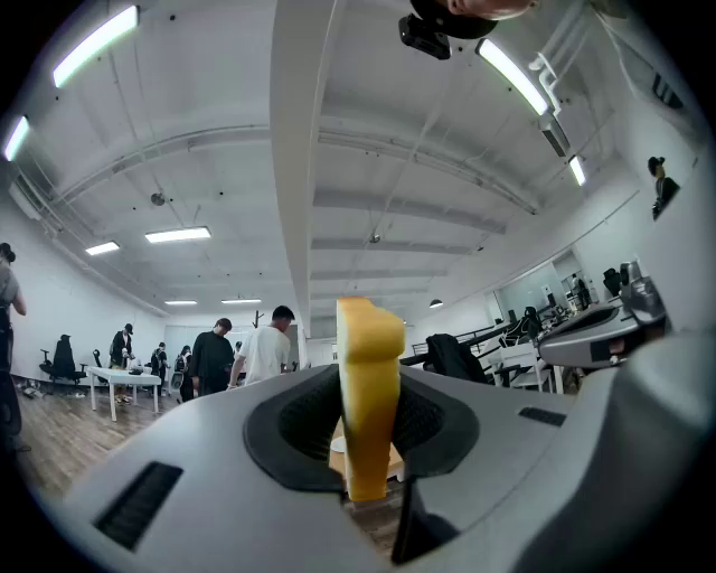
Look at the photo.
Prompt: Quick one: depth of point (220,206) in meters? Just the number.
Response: 2.45

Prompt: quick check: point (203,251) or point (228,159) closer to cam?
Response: point (228,159)

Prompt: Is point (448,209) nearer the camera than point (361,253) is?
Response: yes

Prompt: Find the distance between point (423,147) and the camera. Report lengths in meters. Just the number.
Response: 1.91

